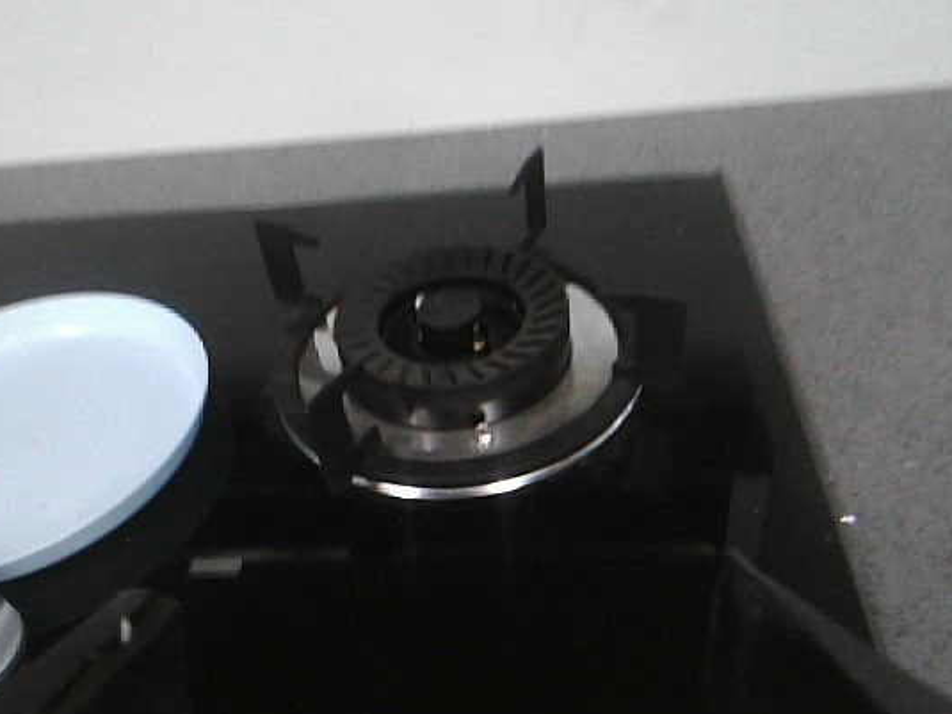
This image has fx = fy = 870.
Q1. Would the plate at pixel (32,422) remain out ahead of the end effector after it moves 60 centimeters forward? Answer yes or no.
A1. No.

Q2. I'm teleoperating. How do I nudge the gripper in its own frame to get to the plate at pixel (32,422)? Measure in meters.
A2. Move 0.194 meters to the left, 0.085 meters down and 0.295 meters forward.

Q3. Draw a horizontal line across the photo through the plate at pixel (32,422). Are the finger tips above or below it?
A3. The finger tips appear below the plate at pixel (32,422) in the photo.

